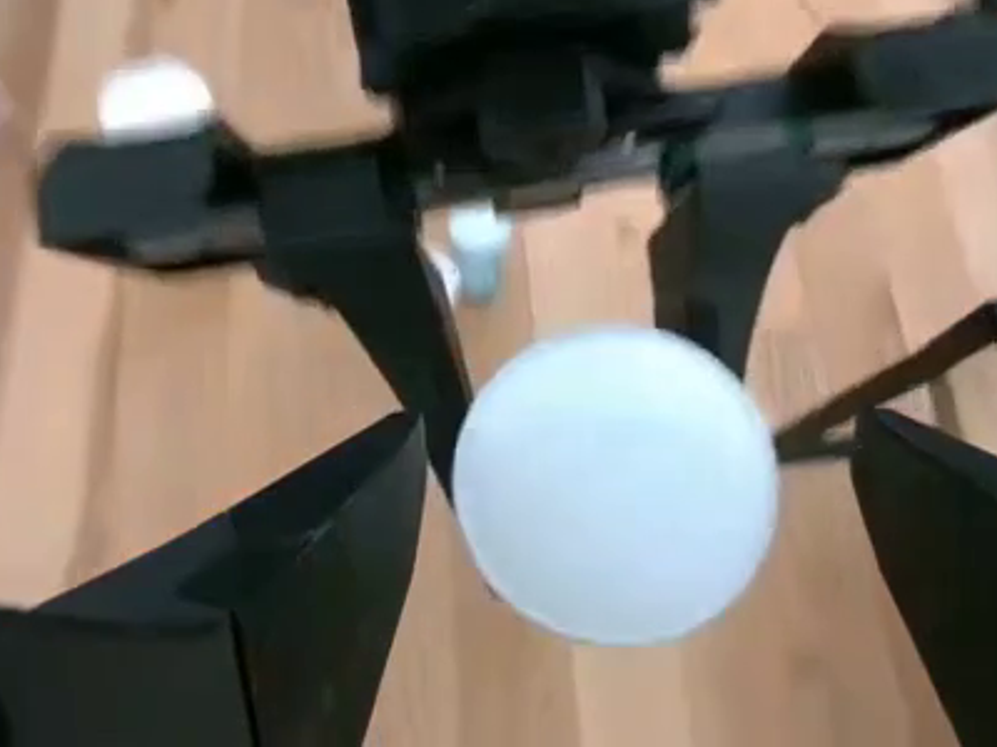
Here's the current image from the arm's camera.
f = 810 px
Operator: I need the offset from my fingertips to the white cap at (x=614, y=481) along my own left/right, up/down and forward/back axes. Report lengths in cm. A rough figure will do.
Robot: 0 cm left, 1 cm down and 1 cm forward
